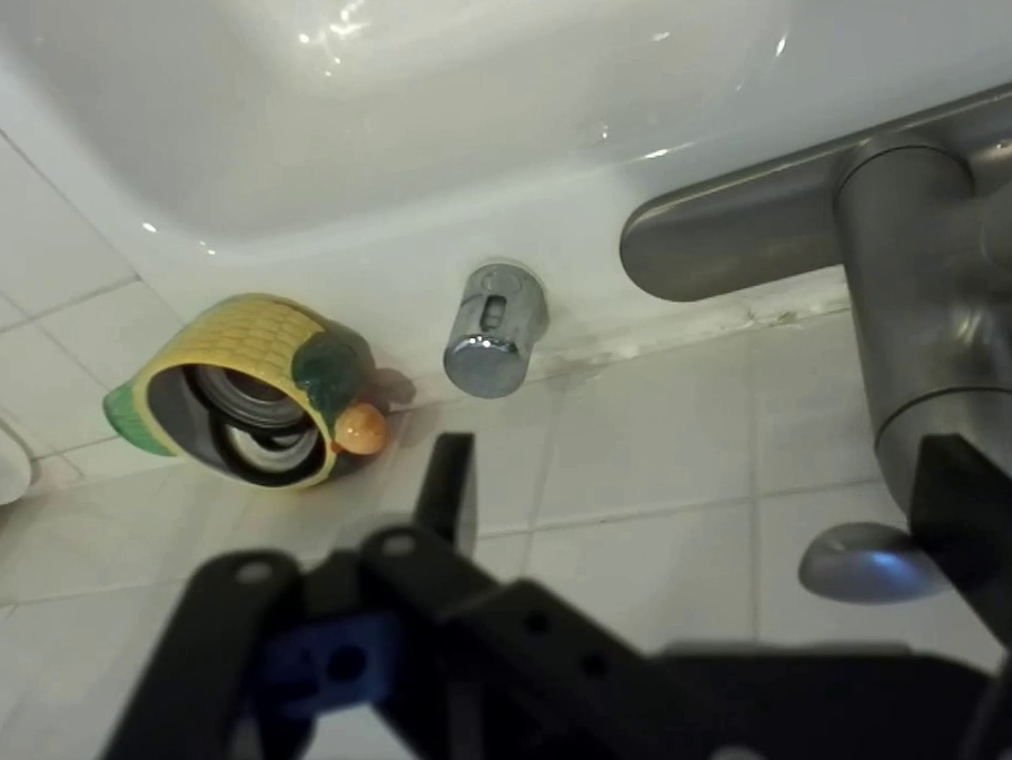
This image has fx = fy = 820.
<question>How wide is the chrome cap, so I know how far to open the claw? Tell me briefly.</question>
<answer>Probably around 0.042 m.</answer>
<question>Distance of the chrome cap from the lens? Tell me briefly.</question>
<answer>It's 0.389 m away.</answer>
